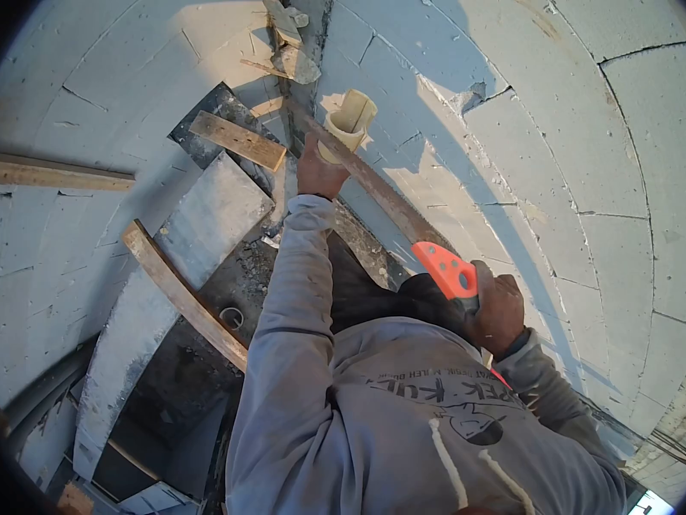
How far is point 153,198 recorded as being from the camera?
3.601 ft

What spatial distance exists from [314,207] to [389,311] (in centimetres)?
27.6

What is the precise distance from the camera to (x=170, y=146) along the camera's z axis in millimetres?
878

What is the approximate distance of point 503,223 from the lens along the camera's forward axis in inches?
29.00

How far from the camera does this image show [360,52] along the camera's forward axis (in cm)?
61.2

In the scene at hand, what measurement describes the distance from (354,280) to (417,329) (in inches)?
7.12

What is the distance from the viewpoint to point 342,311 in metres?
0.503

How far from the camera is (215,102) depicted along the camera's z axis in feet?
2.921

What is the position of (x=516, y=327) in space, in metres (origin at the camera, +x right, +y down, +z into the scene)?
(0.229, 0.095, 0.287)

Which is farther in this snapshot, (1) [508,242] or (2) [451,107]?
(1) [508,242]

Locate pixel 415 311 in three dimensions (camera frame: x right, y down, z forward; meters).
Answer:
(0.155, 0.118, 0.552)

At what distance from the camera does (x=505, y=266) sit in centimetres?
93.5

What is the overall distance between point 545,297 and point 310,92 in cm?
139.9

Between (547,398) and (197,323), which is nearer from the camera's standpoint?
(547,398)

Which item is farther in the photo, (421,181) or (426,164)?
(421,181)

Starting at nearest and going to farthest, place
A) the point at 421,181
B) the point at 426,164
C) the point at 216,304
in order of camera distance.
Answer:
the point at 426,164
the point at 421,181
the point at 216,304

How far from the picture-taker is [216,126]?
865mm

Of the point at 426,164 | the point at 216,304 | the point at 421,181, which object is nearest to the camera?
the point at 426,164

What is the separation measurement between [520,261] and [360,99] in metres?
0.823

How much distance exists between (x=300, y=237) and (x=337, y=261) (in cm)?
26.2

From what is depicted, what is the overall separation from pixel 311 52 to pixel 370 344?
975 millimetres

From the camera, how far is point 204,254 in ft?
3.051

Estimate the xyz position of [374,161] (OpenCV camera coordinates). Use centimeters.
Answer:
(14.9, -46.6, 122.4)
